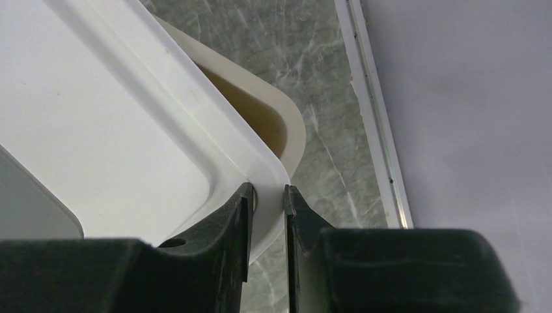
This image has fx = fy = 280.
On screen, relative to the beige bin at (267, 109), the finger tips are lower.
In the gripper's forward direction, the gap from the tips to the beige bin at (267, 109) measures 4.7cm.
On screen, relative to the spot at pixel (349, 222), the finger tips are higher.
